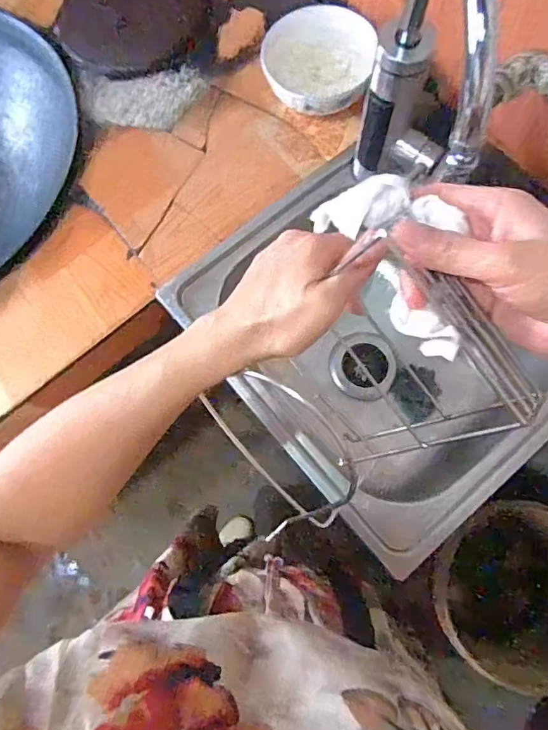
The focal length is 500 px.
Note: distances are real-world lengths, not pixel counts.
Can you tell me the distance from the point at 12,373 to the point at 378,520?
0.488 metres

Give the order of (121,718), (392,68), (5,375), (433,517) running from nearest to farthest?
(121,718), (392,68), (433,517), (5,375)

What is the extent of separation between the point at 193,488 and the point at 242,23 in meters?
1.047

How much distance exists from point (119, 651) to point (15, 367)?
50.3 centimetres

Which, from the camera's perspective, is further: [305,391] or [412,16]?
[305,391]

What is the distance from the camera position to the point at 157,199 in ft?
2.265

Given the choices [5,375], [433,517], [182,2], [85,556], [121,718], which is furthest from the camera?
[85,556]

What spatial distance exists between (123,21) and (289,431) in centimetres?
66.7

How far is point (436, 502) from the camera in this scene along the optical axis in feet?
1.823

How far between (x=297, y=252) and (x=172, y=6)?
2.144ft

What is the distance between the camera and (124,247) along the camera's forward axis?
678 mm

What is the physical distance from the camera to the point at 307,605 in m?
0.439

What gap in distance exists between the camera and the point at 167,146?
703 mm

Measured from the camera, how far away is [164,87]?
72.1 centimetres

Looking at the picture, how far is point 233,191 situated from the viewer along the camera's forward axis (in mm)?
685

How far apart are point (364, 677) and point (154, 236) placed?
22.90 inches

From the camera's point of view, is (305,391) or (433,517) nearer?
(433,517)

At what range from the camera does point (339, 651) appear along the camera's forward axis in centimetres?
28.4

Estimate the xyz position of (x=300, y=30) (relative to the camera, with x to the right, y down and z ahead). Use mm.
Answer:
(37, -458, 672)

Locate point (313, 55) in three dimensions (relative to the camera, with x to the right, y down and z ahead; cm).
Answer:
(5.4, -42.5, 67.6)

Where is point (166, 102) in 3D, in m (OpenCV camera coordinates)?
(-0.156, -0.380, 0.715)

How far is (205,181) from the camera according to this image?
0.690 m

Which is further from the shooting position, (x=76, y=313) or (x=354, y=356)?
(x=354, y=356)
